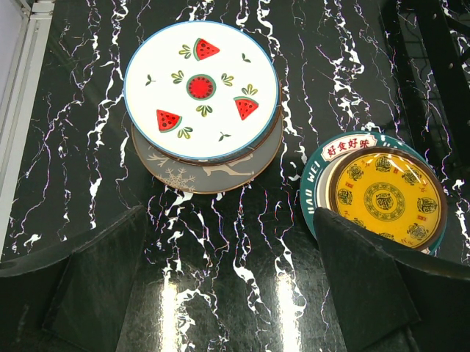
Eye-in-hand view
Input: Does the end effector need a leftward or rightward shift to align with the cream plate near <201, 88>?
Output: Left.
Input: What's the remaining forward stroke to the teal plate near <348, 142>? Measure in m.
Output: 0.229 m.
Input: distance left right from fingers to the teal plate near <348, 142>? Measure in m.
Output: Right: 0.164 m.
